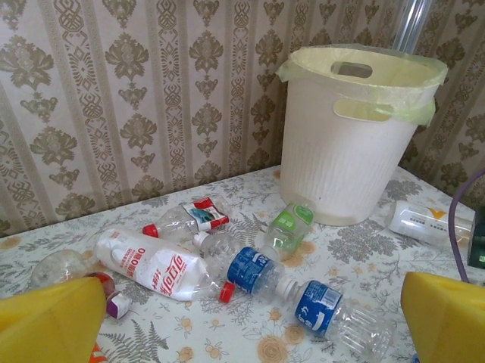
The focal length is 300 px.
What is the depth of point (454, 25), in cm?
69.3
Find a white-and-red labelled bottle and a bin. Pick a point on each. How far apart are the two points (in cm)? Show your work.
White-and-red labelled bottle: pixel (152, 268), depth ~ 45.3 cm
Bin: pixel (356, 128), depth ~ 47.2 cm
Offset across the image ~ 38.8 cm
Depth offset = 47.2 - 45.3 = 1.9 cm
Total distance = sqrt(offset across the image**2 + depth offset**2) = sqrt(38.8**2 + 1.9**2) = 38.8 cm
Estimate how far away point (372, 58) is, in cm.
64.1
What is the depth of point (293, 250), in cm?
52.8
